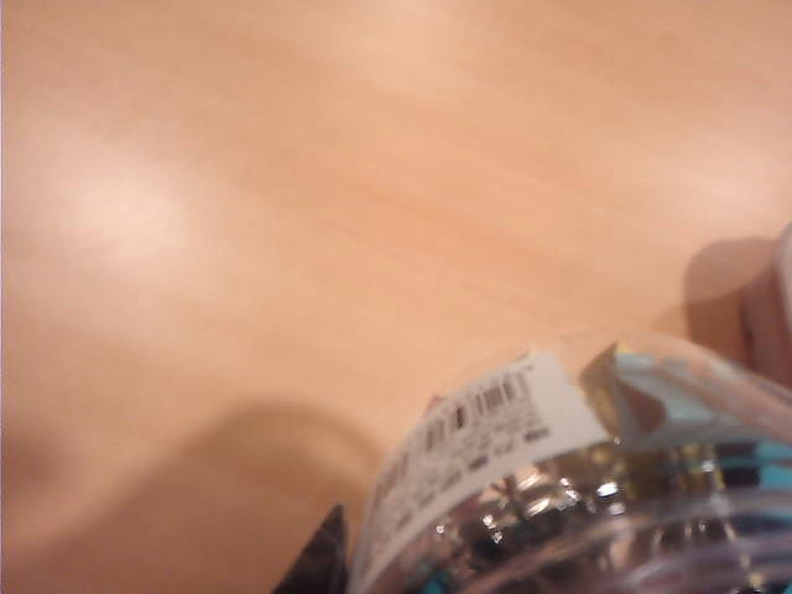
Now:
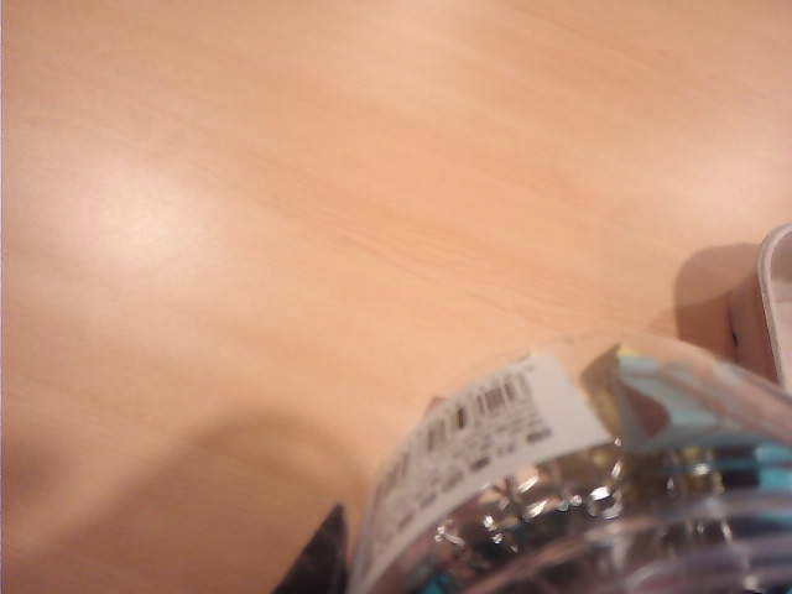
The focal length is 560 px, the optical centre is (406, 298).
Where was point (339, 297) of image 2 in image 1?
[324, 286]
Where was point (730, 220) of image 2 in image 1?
[741, 213]
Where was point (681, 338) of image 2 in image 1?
[688, 335]
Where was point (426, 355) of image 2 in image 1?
[417, 350]
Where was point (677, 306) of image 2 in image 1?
[686, 301]
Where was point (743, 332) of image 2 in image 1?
[757, 330]
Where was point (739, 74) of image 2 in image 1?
[749, 62]
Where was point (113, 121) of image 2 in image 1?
[80, 92]
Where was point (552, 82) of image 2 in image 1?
[555, 63]
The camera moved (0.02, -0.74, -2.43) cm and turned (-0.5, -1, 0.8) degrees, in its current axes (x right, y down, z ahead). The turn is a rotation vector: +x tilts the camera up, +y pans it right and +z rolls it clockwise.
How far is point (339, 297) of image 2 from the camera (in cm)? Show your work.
In image 1: (324, 286)
Lens distortion: small
Without the rotation = (324, 286) rotated by (0.5, 1, -0.8) degrees = (334, 282)
Disparity in y = 282 - 297 = -15 px
Pixels from centre = 282 - 298 = -16 px
Depth = (focal length * move down - pixels from centre * move ahead) / disparity = (560 * (-0.74) - (-16) * (-2.43)) / (-15) = (-414.4 - 38.88) / (-15) = -453.28 / (-15) = 30.2 cm
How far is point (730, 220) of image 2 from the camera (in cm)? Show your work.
In image 1: (741, 213)
Lens distortion: small
Without the rotation = (741, 213) rotated by (0.5, 1, -0.8) degrees = (754, 202)
Disparity in x = 754 - 730 = 24 px
Pixels from centre = 754 - 406 = 348 px
Depth = (focal length * move right - pixels from centre * move ahead) / disparity = (560 * 0.02 - 348 * (-2.43)) / 24 = (11.2 - (-845.64)) / 24 = 856.84 / 24 = 35.7 cm
